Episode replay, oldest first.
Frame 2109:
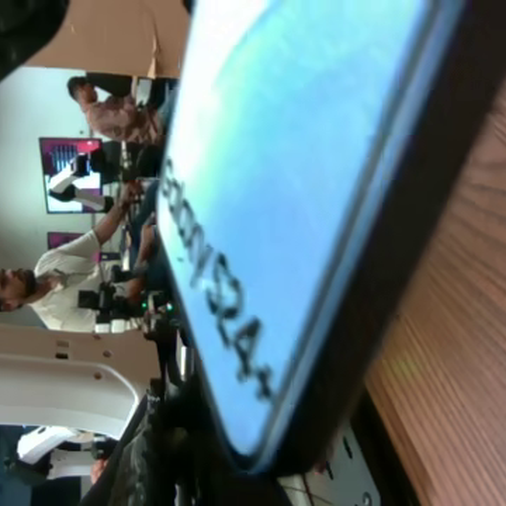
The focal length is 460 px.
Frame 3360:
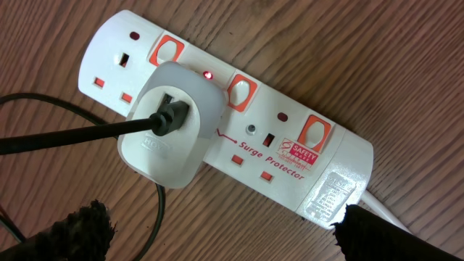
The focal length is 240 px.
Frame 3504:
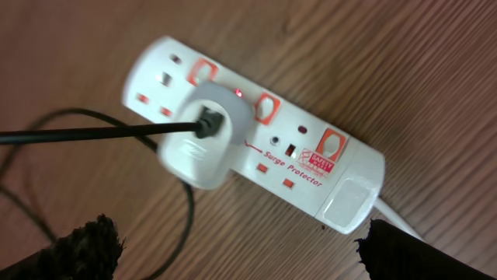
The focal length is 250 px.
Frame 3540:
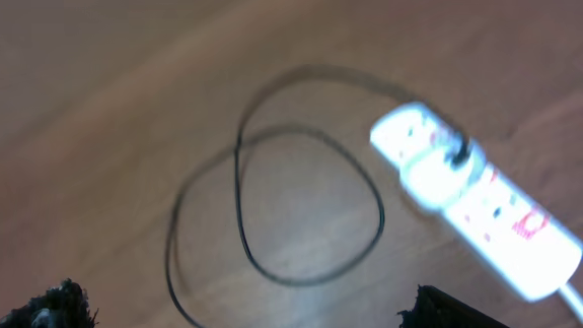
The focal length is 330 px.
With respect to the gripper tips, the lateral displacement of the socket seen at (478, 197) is 0.208 metres to the right.
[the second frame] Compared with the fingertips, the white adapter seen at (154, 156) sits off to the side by 0.042 metres to the left.
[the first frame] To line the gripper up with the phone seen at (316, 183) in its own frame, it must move 0.059 metres up.
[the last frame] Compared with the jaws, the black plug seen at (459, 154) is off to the right.
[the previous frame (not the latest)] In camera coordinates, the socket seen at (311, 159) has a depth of 0.182 metres.
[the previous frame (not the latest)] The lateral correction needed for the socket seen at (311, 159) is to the right.
